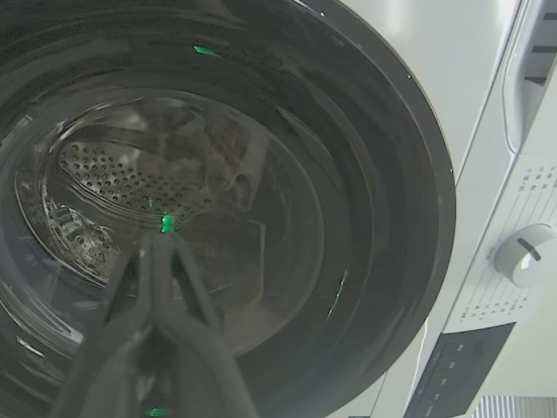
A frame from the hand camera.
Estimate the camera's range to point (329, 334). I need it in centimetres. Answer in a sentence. The estimated depth of point (329, 334) from the camera is 49.1 cm.
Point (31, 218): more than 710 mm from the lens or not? no
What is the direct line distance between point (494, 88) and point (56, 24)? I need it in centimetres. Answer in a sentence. In the real scene, point (494, 88) and point (56, 24) are separated by 32.3 cm, point to point.
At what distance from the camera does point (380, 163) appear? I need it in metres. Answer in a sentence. Measured from the camera, point (380, 163) is 0.400 m away.
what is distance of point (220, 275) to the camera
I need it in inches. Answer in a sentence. The camera is separated from point (220, 275) by 20.3 in.
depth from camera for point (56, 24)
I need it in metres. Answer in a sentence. Point (56, 24) sits 0.313 m from the camera.
